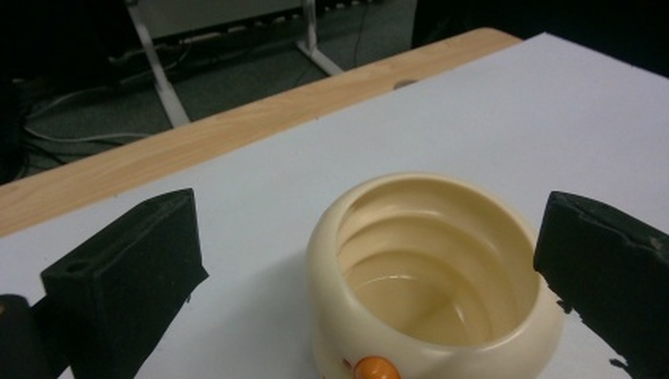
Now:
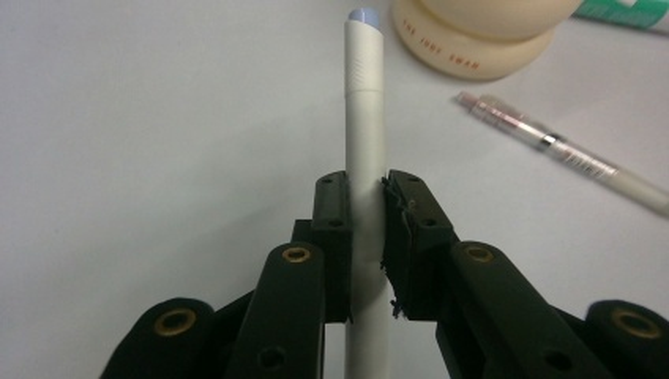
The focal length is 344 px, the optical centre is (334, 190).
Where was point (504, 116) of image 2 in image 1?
out of view
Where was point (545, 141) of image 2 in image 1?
out of view
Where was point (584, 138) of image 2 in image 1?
out of view
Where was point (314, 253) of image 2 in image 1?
on the gripper
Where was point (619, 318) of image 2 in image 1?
on the gripper
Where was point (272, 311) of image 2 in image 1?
on the gripper
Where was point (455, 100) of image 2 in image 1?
out of view
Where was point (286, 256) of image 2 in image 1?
on the gripper
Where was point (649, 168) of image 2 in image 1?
out of view
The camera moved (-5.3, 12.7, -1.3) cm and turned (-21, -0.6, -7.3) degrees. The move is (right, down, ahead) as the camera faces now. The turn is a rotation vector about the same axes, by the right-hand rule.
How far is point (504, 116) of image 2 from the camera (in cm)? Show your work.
In image 1: out of view, so can't triangulate
Estimated depth ~ 20.2 cm
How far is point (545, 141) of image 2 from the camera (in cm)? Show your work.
In image 1: out of view, so can't triangulate
Estimated depth ~ 19.9 cm
